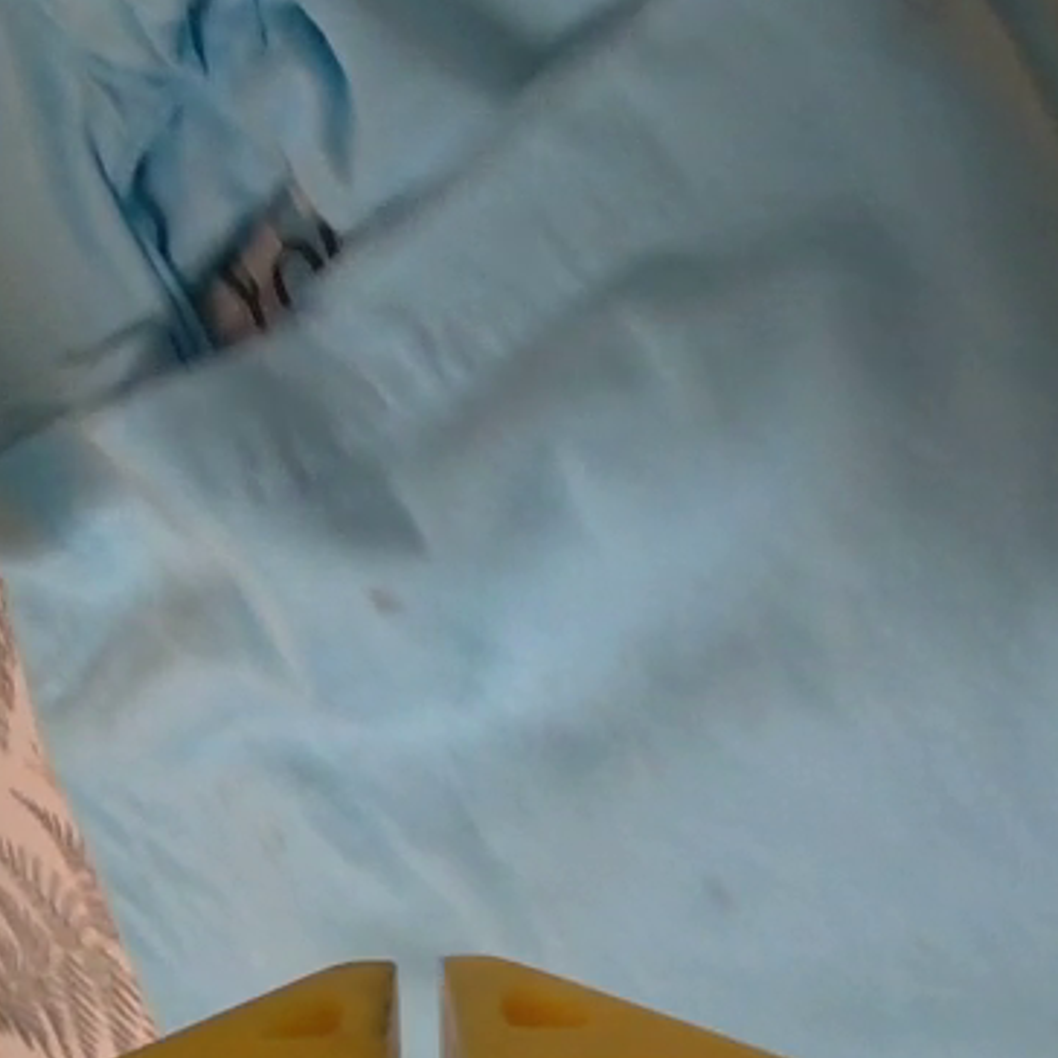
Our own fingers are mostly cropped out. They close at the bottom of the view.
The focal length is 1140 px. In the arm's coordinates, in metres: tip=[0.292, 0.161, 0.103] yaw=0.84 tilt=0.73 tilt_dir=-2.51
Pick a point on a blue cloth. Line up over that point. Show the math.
Blue cloth: at (704, 591)
Spot straight below the gripper: (820, 698)
Gap right in the picture ≈ -0.016 m
Gap up in the picture ≈ 0.012 m
Picture right, in the arm's axes = (cos(yaw), sin(yaw)) = (cos(0.84), sin(0.84)) = (0.667, 0.745)
Picture up, in the arm's axes = (-sin(yaw), cos(yaw)) = (-0.745, 0.667)
Move = gap right × picture right + gap up × picture up = -0.016 × (0.667, 0.745) + 0.012 × (-0.745, 0.667) = (-0.020, -0.004) m
New position = tip + move = (0.292, 0.161) + (-0.020, -0.004) = (0.272, 0.157) m
Distance to move = √((-0.020)² + (-0.004)²) = 0.02040 m
Already lined up (within 0.02 m)? 0.02040 ≥ 0.02, so no
